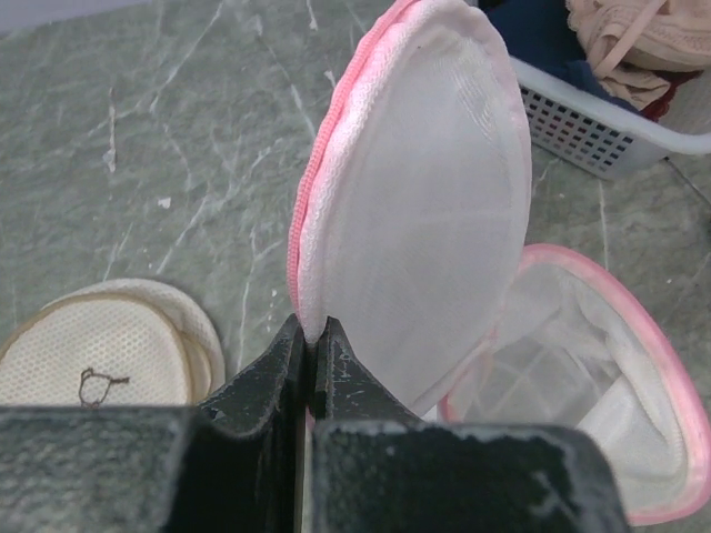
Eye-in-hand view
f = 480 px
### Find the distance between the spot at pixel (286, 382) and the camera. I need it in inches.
About 3.6 in

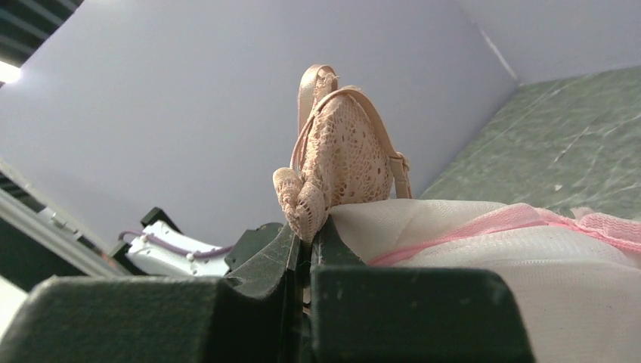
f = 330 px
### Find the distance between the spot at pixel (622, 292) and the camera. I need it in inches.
About 6.7 in

